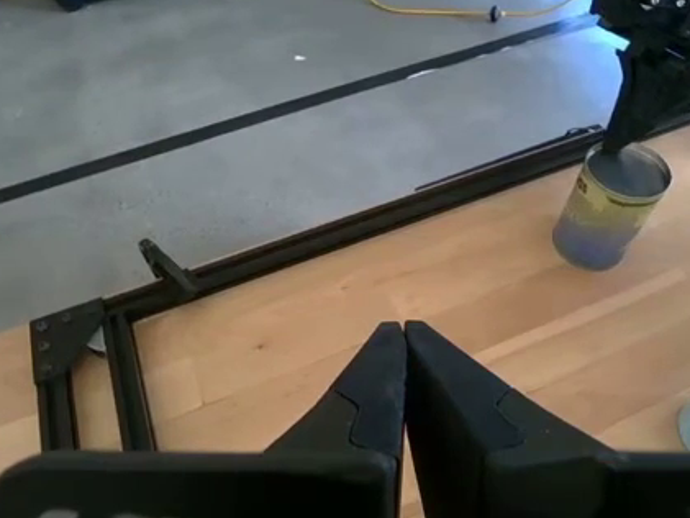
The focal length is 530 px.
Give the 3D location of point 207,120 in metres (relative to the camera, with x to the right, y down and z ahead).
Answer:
(-0.505, -0.509, 1.942)

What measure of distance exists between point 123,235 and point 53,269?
0.718 feet

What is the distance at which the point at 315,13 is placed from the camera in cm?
235.3

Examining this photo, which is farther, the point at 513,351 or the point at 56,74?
the point at 56,74

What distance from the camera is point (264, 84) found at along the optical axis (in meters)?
2.06

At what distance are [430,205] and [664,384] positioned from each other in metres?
0.25

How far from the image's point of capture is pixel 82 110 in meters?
1.99

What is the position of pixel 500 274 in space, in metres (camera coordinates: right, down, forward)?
(0.144, 0.014, 0.491)

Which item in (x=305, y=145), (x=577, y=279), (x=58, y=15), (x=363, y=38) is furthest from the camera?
(x=58, y=15)

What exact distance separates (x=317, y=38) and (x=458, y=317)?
6.699 feet

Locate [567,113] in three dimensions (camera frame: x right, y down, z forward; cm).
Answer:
(81.4, -53.0, 191.9)

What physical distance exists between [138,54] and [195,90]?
15.28 inches

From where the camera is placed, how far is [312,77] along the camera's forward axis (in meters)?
2.08

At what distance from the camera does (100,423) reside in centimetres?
41.4

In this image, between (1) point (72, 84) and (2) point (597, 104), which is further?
(1) point (72, 84)

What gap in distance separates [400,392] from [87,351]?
1.442 ft

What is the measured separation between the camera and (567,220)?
1.553 ft

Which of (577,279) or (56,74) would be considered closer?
(577,279)

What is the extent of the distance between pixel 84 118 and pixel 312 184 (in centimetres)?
93.9

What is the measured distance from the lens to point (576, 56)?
212.7 centimetres

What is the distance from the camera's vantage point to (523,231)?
0.52 meters

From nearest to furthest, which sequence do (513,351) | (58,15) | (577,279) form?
(513,351) → (577,279) → (58,15)

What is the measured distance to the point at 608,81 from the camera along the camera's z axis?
202.6 cm
